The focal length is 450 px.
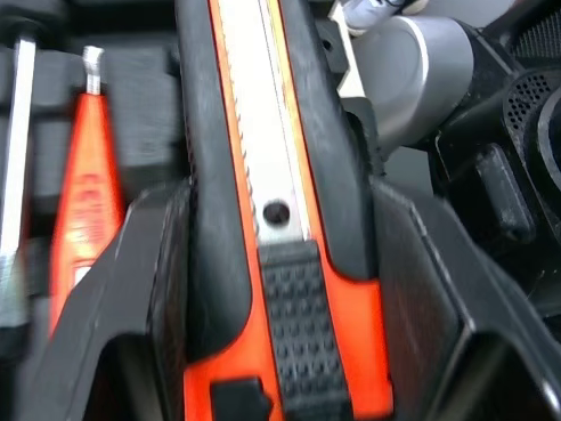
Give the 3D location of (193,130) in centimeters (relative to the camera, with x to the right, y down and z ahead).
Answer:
(-2.0, -1.8, 10.1)

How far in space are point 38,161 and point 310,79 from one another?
0.069 m

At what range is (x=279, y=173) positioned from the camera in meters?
0.097

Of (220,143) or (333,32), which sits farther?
(333,32)

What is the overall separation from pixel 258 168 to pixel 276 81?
2.3cm

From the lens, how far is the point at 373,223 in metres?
0.093

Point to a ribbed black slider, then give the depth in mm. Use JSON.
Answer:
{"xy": [293, 323], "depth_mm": 83}

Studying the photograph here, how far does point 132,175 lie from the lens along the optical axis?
4.29 inches

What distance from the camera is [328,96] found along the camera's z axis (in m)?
0.103

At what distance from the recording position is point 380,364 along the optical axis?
83 millimetres

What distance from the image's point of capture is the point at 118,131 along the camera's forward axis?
0.111m

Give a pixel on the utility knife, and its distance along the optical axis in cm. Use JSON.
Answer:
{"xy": [265, 162], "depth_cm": 9.8}

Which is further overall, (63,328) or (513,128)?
(513,128)

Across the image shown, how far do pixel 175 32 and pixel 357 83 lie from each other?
5.8cm

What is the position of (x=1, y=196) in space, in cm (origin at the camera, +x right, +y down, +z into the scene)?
(-6.6, -0.3, 10.1)

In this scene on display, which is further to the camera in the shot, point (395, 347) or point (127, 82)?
point (127, 82)

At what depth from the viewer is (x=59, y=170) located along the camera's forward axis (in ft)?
0.346

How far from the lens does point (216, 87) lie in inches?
4.10

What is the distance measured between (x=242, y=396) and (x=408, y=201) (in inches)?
1.78
